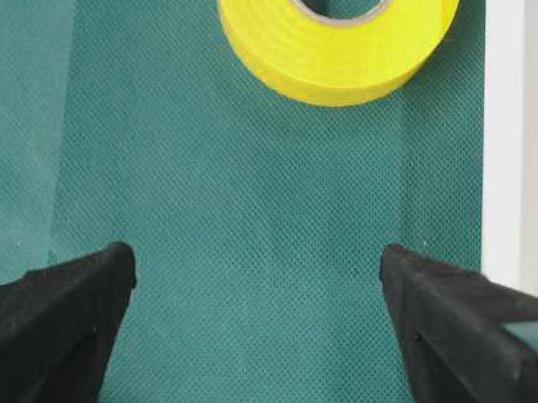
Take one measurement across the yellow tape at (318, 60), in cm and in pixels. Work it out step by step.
Actual span ≈ 6.9 cm
Opposite edges: (221, 19), (452, 19)
Span in pixels = 452 - 221 = 231 px
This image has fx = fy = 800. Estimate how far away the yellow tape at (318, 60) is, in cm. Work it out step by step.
Distance = focal length · actual span / span in pixels = 800 · 6.9 / 231 = 23.9 cm
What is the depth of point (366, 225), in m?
0.249
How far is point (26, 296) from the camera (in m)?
0.115
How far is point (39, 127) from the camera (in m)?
0.248
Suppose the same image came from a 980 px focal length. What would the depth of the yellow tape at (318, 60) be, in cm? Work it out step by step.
Distance = focal length · actual span / span in pixels = 980 · 6.9 / 231 = 29.3 cm
